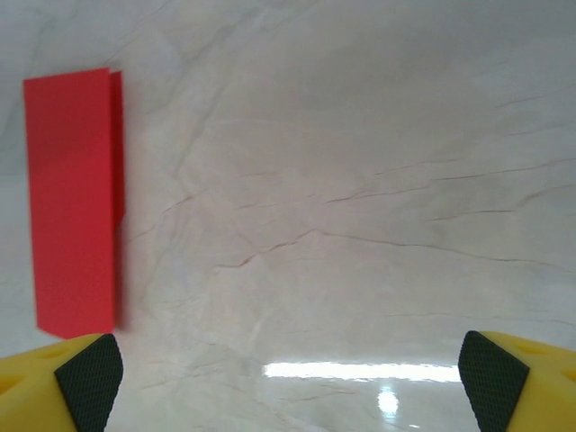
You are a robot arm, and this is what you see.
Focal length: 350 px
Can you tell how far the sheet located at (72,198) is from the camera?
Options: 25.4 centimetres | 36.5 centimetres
25.4 centimetres
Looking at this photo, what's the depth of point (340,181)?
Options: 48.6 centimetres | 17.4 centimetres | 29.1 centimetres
17.4 centimetres
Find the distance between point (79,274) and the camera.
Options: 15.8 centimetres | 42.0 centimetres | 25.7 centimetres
25.7 centimetres
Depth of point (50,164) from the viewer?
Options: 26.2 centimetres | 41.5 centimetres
26.2 centimetres
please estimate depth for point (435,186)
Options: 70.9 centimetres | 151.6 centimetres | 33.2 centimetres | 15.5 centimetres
15.5 centimetres
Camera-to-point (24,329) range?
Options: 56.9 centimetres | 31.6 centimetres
31.6 centimetres
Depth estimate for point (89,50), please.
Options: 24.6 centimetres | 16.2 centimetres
24.6 centimetres
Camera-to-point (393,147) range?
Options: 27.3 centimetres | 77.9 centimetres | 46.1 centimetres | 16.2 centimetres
16.2 centimetres
